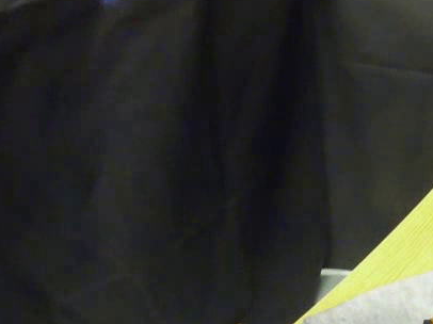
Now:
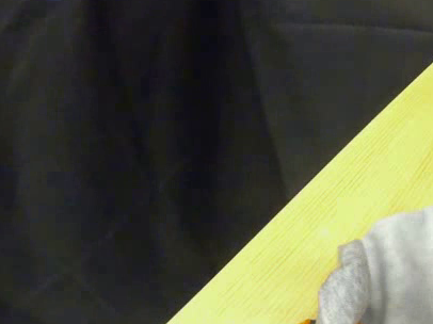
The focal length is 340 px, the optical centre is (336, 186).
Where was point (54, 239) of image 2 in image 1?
[122, 241]
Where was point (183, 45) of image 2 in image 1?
[271, 73]
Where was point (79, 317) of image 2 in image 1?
[124, 320]
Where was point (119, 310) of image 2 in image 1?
[165, 319]
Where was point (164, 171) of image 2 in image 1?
[235, 190]
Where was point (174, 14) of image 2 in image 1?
[268, 42]
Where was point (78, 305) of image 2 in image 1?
[126, 309]
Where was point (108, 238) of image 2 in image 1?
[173, 247]
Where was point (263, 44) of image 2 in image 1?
[335, 80]
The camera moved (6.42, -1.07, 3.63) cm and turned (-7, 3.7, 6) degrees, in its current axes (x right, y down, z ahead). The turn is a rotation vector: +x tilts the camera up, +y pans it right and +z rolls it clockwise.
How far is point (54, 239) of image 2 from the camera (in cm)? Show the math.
In image 1: (122, 241)
Lens distortion: too large to triangulate
Estimated depth ≈ 29.7 cm
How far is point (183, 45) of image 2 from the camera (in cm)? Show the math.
In image 1: (271, 73)
Lens distortion: too large to triangulate
Estimated depth ≈ 40.4 cm
